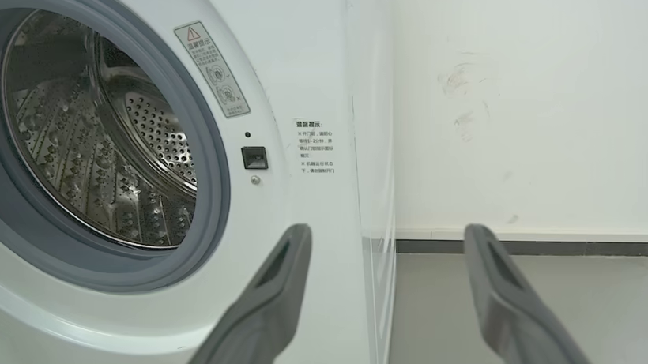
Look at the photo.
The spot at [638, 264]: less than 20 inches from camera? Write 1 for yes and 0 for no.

0

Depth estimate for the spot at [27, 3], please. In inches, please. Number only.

14.8

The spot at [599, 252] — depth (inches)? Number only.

36.1

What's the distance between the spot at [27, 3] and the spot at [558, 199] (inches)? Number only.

39.5

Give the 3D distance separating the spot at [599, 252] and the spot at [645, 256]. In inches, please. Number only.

4.9

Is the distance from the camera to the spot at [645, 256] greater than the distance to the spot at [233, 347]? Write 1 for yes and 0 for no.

1

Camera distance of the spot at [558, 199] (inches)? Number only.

35.4

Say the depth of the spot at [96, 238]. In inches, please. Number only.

22.8

